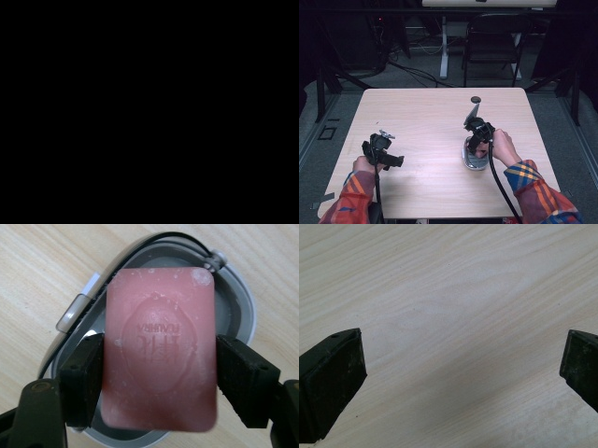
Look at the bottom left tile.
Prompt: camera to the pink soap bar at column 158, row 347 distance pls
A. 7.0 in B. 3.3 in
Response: B.

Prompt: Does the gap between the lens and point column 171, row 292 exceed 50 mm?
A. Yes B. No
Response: A.

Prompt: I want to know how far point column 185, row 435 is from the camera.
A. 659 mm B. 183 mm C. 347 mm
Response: B.

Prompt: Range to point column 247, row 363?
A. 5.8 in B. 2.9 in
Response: B.

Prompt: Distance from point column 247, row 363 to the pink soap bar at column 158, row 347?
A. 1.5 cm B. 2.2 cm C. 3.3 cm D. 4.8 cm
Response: C.

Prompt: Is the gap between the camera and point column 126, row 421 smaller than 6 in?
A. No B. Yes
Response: B.

